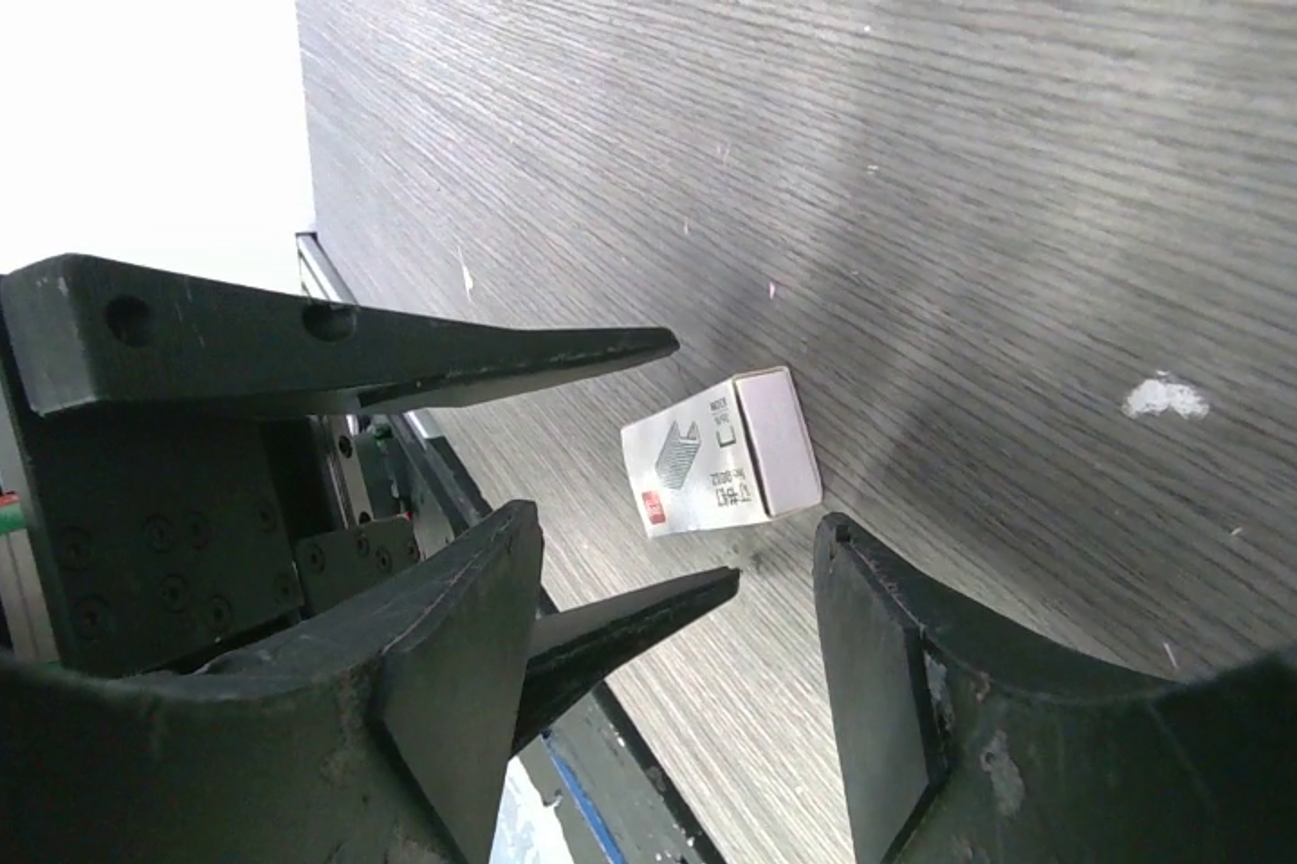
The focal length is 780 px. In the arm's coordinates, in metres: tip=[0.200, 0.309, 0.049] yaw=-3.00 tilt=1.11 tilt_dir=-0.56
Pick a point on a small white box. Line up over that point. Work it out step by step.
Small white box: at (720, 451)
Where the gripper would land: (770, 500)
Offset right in the image: about -0.015 m
Offset up in the image: about 0.007 m
Image right, in the arm's axes = (cos(yaw), sin(yaw)) = (cos(-3.00), sin(-3.00)) = (-0.990, -0.141)
Image up, in the arm's axes = (-sin(yaw), cos(yaw)) = (0.141, -0.990)
Move = offset right * image right + offset up * image up = -0.015 * (-0.990, -0.141) + 0.007 * (0.141, -0.990) = (0.016, -0.005) m
New position = tip + move = (0.200, 0.309) + (0.016, -0.005) = (0.216, 0.304) m
Length of the move = sqrt(0.016^2 + (-0.005)^2) = 0.017 m
Lined up to begin with (within 0.02 m)? 0.017 < 0.02, so yes
